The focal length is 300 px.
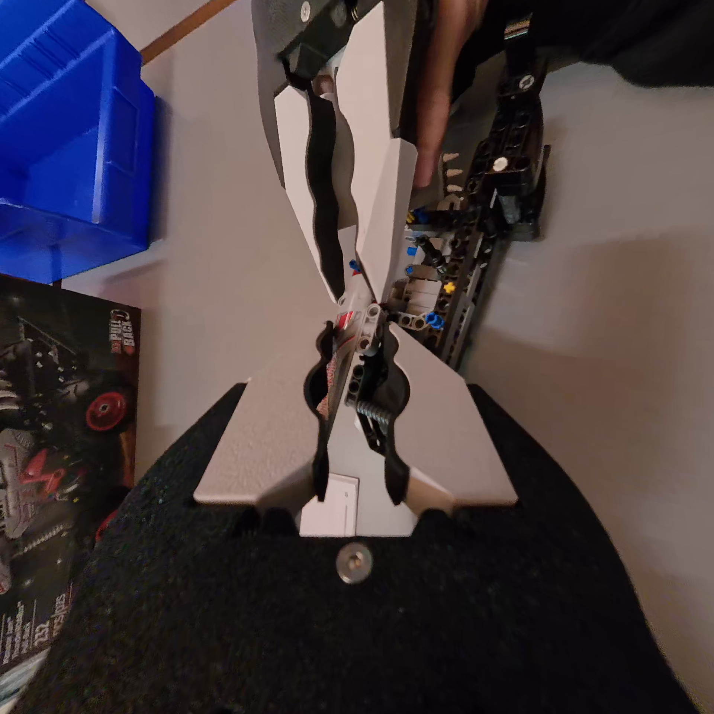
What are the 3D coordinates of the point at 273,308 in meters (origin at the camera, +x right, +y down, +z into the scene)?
(-0.067, -0.039, 0.239)

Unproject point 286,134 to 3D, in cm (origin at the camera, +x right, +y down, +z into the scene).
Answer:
(-3.4, -10.8, 14.6)

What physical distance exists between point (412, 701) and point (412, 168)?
145 mm

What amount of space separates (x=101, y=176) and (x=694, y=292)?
421 millimetres

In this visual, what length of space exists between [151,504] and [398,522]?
157 mm

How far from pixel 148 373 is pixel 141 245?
129mm

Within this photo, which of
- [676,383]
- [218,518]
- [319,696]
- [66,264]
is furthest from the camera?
[66,264]

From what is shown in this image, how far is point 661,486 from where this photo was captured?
5.54 inches

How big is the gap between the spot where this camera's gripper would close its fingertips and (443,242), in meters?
0.068

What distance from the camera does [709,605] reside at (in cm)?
13.0

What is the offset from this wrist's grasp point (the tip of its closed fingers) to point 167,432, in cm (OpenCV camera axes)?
(-16.9, 8.1, 11.4)

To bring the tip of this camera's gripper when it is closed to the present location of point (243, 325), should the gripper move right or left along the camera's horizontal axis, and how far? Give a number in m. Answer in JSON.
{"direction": "left", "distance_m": 0.094}

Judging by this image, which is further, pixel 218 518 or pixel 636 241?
pixel 636 241

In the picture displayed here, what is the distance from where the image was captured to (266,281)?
0.804 feet

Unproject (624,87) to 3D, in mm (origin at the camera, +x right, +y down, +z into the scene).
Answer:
(147, -149, 165)

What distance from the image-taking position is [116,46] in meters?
0.280

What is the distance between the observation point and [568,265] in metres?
0.166

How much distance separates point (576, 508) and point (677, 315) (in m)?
0.148

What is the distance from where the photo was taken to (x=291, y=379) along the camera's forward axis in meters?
0.097

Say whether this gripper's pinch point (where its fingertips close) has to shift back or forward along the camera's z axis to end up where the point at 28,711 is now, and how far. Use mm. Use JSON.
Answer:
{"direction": "back", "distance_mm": 114}

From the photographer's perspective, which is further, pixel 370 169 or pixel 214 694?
pixel 370 169

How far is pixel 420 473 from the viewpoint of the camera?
68mm

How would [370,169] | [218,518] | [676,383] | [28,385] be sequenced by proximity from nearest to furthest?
1. [218,518]
2. [370,169]
3. [676,383]
4. [28,385]

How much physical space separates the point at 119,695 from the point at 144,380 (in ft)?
0.996

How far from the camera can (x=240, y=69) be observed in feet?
0.938

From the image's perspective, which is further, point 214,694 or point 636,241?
point 636,241

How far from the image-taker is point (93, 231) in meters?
0.260
